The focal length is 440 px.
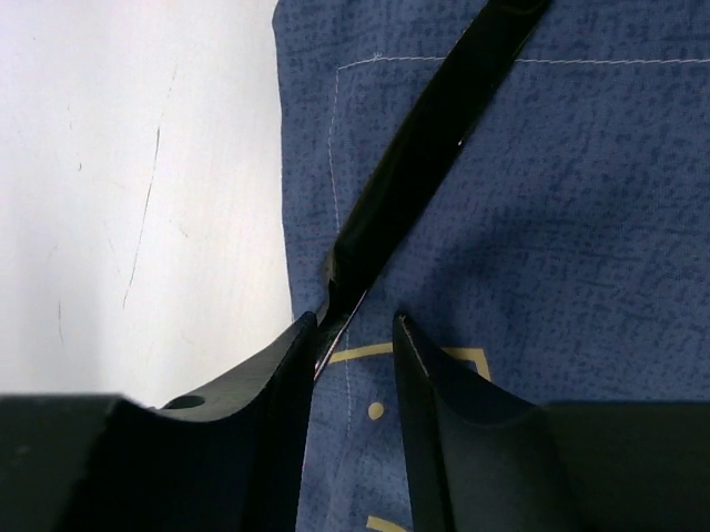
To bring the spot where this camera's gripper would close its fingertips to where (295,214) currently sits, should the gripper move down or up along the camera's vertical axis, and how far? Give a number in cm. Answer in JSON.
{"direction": "up", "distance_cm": 3.6}

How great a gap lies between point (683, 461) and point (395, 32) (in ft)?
0.395

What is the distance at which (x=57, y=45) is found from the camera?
0.611ft

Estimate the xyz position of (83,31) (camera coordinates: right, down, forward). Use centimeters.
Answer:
(-11.4, -9.8, 17.7)

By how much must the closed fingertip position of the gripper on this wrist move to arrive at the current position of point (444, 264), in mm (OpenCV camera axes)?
(27, -18, -19)

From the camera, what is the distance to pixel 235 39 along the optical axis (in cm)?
14.8

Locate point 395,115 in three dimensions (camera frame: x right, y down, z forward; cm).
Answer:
(1.0, -4.5, 12.7)

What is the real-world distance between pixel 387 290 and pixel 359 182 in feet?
0.120

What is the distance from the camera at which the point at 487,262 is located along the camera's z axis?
0.125 meters

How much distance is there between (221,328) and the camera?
7.75 inches

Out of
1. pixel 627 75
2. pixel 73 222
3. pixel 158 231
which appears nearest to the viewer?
pixel 627 75

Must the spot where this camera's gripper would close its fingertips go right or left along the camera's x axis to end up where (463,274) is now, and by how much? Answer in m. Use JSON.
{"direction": "right", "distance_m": 0.032}

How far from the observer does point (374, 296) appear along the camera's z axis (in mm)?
148

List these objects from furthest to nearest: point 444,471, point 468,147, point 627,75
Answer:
1. point 468,147
2. point 627,75
3. point 444,471

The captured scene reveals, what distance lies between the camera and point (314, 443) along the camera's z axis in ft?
0.568

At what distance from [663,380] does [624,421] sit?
0.099 m

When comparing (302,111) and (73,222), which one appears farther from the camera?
(73,222)

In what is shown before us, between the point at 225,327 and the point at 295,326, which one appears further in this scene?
the point at 225,327

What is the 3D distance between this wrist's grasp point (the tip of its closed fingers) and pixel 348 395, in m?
0.032

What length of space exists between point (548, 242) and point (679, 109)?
41 mm

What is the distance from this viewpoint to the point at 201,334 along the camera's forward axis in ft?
0.669

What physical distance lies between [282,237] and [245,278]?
28 mm

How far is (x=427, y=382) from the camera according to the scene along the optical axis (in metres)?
0.086

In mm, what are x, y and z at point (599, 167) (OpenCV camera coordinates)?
(58, -24, 104)

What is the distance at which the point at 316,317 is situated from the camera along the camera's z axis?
0.502 ft

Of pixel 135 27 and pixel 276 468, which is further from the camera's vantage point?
pixel 135 27

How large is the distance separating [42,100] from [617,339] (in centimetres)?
25.4
